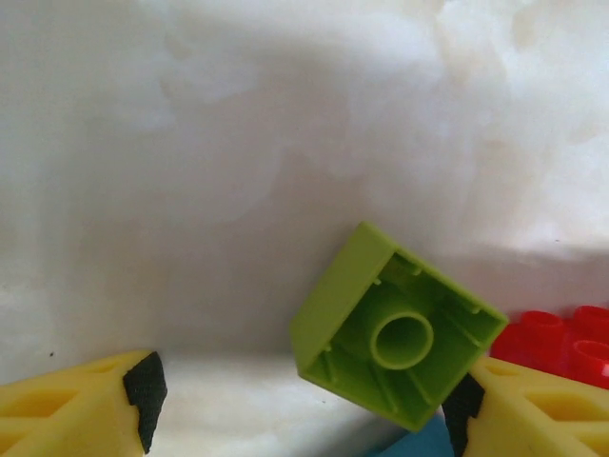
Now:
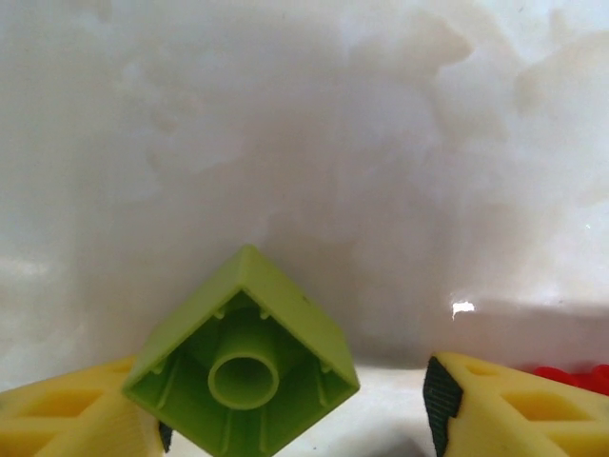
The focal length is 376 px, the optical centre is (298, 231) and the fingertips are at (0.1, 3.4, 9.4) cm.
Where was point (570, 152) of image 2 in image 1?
[563, 89]
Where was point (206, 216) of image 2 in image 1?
[220, 149]
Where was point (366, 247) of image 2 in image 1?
[376, 181]
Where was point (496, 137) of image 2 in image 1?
[495, 73]
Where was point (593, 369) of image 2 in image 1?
[575, 312]
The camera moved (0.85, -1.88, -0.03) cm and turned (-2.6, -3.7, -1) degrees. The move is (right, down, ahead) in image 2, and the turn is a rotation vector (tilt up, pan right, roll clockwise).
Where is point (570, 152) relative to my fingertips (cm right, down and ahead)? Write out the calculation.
In image 1: (563, 89)
Lens distortion: small
Corrected for the turn = (563, 89) rotated by (2.6, 3.7, 1) degrees = (610, 67)
Disparity in y = 67 - 152 = -85 px
Pixels from centre = 67 - 231 = -164 px
Depth = (focal length * move down - pixels from centre * move ahead) / disparity = (376 * (-1.88) - (-164) * (-0.03)) / (-85) = (-706.88 - 4.92) / (-85) = -711.8 / (-85) = 8.4 cm
Right of the camera = (x - centre x) * depth / focal length = (570 - 298) * 8.4 / 376 = 6.1 cm
Down from the camera = (y - centre y) * depth / focal length = (152 - 231) * 8.4 / 376 = -1.8 cm
From the fingertips = (right, down, depth) - fingertips = (6.1, -1.8, 8.4) - (0.1, 3.4, 9.4) = (6.0, -5.2, -1.0) cm
If I closed now, would that point be between the fingertips? no
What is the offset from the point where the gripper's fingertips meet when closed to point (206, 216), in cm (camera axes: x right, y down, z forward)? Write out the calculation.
In image 1: (220, 149)
Lens distortion: small
Corrected for the turn = (220, 149) rotated by (2.6, 3.7, 1) degrees = (246, 131)
Disparity in y = 131 - 216 = -85 px
Pixels from centre = 131 - 231 = -100 px
Depth = (focal length * move down - pixels from centre * move ahead) / disparity = (376 * (-1.88) - (-100) * (-0.03)) / (-85) = (-706.88 - 3) / (-85) = -709.88 / (-85) = 8.4 cm
Right of the camera = (x - centre x) * depth / focal length = (206 - 298) * 8.4 / 376 = -2.1 cm
Down from the camera = (y - centre y) * depth / focal length = (216 - 231) * 8.4 / 376 = -0.3 cm
From the fingertips = (right, down, depth) - fingertips = (-2.1, -0.3, 8.4) - (0.1, 3.4, 9.4) = (-2.2, -3.7, -1.0) cm
If I closed now, would that point be between the fingertips? no
